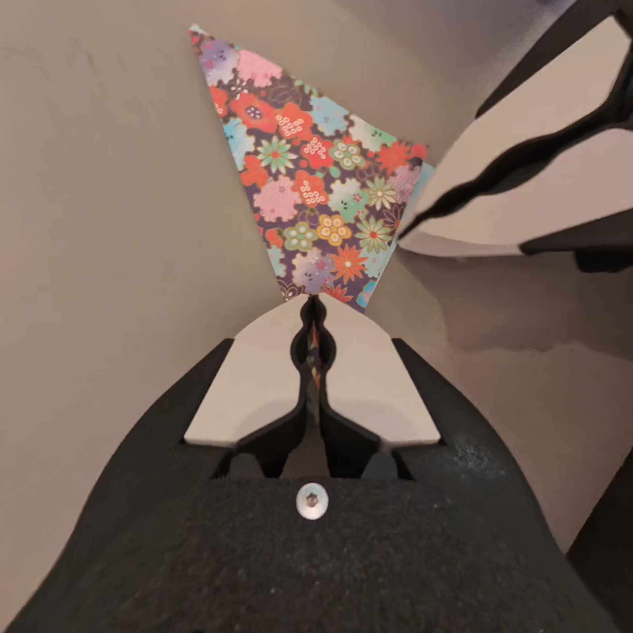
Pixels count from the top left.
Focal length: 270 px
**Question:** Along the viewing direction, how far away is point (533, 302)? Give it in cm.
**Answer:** 16

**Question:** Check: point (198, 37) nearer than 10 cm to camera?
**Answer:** no

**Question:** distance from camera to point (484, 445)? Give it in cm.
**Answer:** 6

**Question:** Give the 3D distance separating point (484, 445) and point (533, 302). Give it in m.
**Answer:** 0.14

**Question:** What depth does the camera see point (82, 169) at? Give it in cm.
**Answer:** 14

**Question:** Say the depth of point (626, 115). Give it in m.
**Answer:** 0.09

